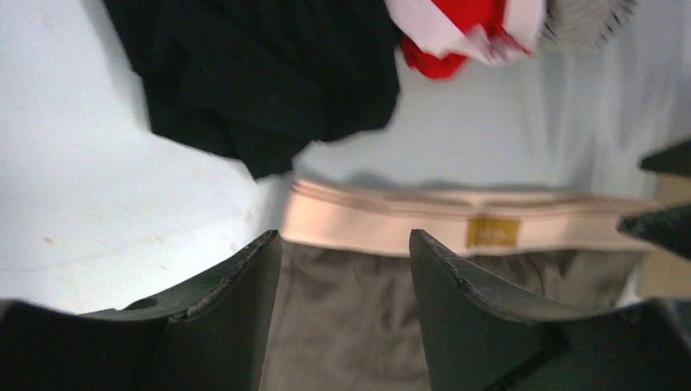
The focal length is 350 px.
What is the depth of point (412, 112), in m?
0.228
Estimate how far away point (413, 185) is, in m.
0.239
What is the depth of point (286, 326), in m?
0.220
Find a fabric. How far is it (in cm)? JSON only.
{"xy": [437, 36], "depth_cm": 17.3}
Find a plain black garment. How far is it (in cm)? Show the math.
Location: (267, 72)
Edge pixels: (144, 89), (398, 89)
Size in pixels = 398 - 144 = 254 px
Actual size: about 12.5 cm
Distance = focal length * actual size / size in pixels = 350 * 12.5 / 254 = 17.2 cm
